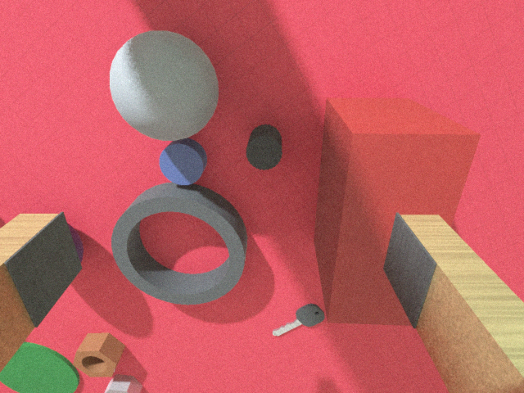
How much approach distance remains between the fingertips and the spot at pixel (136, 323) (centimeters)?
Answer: ~12.7cm
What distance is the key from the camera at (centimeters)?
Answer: ~28.5cm
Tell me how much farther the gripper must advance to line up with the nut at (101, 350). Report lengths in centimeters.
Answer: ~11.0cm
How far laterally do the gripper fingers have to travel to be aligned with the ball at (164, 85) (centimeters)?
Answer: Left: 3.5cm
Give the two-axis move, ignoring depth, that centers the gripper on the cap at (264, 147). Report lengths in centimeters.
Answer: Right: 1.2cm / up: 0.1cm
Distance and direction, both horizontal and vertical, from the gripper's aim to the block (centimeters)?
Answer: Right: 6.0cm / up: 0.3cm
